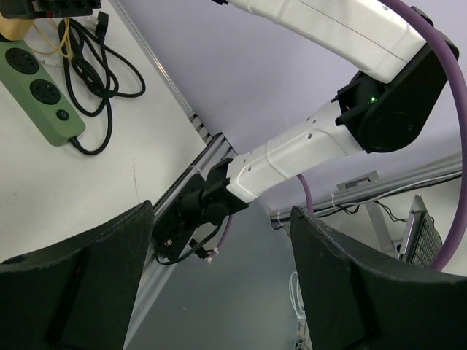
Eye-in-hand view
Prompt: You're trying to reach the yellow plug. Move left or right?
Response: left

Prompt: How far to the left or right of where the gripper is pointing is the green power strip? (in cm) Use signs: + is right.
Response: -26.3

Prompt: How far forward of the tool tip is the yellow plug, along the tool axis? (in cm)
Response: 28.0

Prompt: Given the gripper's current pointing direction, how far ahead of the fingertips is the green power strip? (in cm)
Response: 24.4

